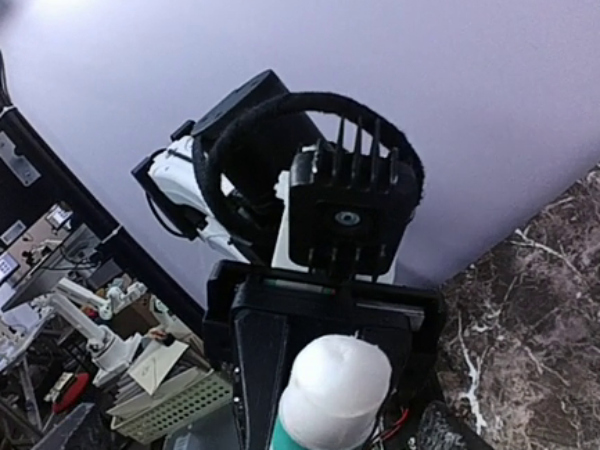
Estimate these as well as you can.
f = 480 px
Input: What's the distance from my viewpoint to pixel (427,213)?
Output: 682 mm
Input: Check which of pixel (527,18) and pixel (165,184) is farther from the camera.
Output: pixel (527,18)
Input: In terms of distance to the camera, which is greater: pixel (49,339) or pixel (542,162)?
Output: pixel (49,339)
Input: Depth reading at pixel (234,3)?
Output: 569 mm
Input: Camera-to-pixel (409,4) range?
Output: 572 mm
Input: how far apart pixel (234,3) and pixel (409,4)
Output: 232 mm
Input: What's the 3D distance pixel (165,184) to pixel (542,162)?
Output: 542 mm
